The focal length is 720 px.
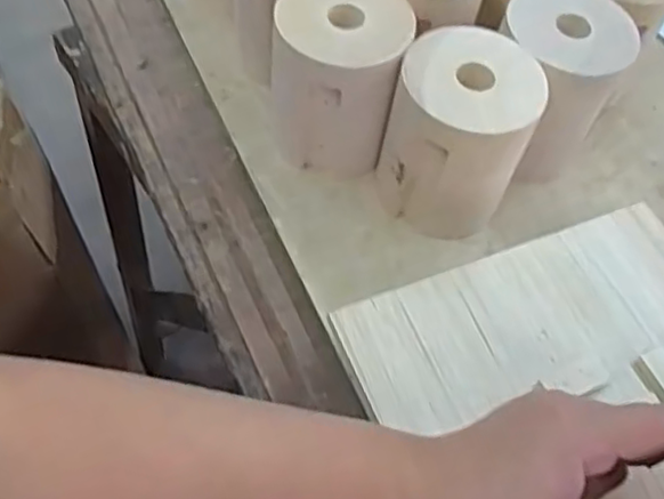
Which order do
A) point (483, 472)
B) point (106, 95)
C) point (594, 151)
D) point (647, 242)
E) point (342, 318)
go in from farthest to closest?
point (106, 95)
point (594, 151)
point (647, 242)
point (342, 318)
point (483, 472)

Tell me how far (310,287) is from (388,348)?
0.07 m

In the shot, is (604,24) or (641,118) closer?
(604,24)

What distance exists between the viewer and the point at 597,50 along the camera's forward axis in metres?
0.40

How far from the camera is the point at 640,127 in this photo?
503 mm

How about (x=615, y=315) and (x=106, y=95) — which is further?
(x=106, y=95)

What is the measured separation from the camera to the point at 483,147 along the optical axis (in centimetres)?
37.7

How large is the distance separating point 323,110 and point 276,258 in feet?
0.31

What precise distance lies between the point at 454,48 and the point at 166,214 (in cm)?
22.2

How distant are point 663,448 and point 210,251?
0.909 ft

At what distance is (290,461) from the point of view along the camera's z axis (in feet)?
0.96

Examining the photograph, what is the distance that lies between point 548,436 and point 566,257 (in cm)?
15.1

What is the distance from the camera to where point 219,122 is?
491mm

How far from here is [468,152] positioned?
0.38m

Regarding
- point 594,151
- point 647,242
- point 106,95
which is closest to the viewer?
point 647,242

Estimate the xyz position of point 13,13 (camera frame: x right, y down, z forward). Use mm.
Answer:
(-668, -498, 1511)

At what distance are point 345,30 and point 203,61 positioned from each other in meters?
0.14

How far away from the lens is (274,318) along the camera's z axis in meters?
0.42

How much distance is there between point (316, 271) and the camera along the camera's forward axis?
42.7 centimetres

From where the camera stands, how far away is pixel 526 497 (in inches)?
10.92

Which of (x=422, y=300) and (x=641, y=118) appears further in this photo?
(x=641, y=118)

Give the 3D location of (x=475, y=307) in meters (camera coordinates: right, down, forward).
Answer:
(0.078, 0.031, 0.393)

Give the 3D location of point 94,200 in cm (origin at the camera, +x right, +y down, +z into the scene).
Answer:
(-38.3, -8.1, 117.8)
